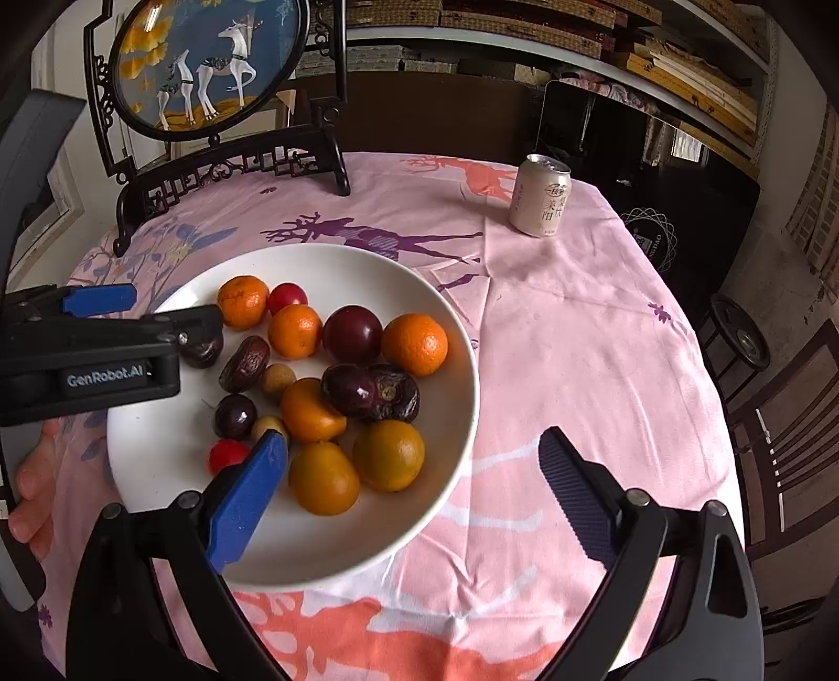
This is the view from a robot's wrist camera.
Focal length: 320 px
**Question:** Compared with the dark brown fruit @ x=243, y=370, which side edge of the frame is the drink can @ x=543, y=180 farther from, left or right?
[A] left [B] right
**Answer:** [A]

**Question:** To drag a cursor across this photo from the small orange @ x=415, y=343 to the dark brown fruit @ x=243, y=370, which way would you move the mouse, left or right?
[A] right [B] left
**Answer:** [B]

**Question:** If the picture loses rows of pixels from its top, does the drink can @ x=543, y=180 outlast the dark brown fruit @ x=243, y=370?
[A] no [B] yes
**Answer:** [A]

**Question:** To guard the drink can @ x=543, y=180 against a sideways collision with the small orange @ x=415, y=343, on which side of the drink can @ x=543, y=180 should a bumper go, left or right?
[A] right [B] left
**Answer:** [B]

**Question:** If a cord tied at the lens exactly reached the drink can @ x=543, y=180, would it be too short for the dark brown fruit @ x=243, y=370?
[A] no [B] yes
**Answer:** [A]

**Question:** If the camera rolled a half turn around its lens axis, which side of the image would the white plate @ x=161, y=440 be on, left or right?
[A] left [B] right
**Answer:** [B]

